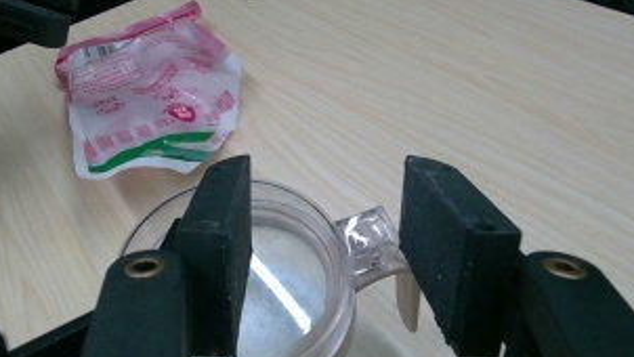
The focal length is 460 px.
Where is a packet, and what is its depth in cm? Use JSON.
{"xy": [150, 76], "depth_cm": 36.2}
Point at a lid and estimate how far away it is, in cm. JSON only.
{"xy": [297, 316], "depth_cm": 15.6}
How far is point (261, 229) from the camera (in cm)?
18.0
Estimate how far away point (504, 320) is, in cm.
7.5
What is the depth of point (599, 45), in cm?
38.6
